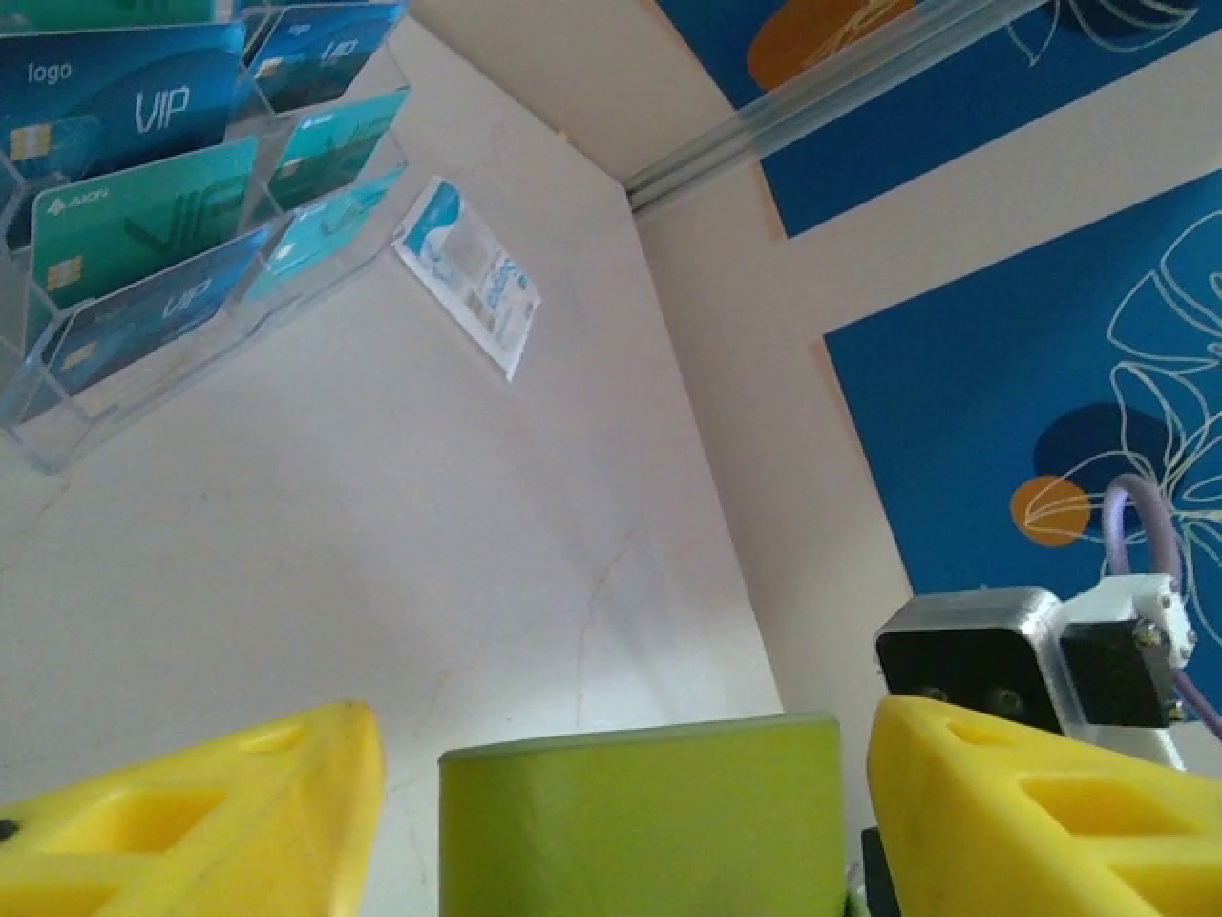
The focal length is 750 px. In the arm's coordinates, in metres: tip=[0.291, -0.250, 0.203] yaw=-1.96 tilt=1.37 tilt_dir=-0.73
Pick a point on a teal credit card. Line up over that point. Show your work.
Teal credit card: at (107, 230)
Spot straight below the gripper: (598, 743)
Gap right in the picture ≈ -0.063 m
Gap up in the picture ≈ 0.144 m
Picture right, in the arm's axes = (cos(yaw), sin(yaw)) = (cos(-1.96), sin(-1.96)) = (-0.379, -0.925)
Picture up, in the arm's axes = (-sin(yaw), cos(yaw)) = (0.925, -0.379)
Move = gap right × picture right + gap up × picture up = -0.063 × (-0.379, -0.925) + 0.144 × (0.925, -0.379) = (0.157, 0.004) m
New position = tip + move = (0.291, -0.250) + (0.157, 0.004) = (0.448, -0.246) m
Length of the move = √(0.157² + 0.004²) = 0.157 m
Lined up before the move (within 0.02 m)? 0.157 ≥ 0.02, so no
